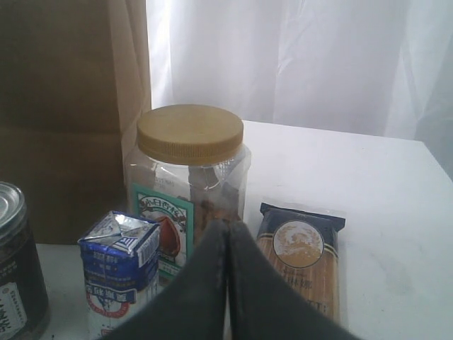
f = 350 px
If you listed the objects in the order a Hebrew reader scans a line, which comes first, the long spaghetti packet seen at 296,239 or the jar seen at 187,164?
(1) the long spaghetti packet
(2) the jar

(1) the long spaghetti packet

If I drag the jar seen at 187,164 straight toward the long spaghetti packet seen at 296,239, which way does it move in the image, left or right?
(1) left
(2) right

(2) right

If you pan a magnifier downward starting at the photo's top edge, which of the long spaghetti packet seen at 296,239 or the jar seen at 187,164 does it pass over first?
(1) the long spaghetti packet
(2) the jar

(2) the jar

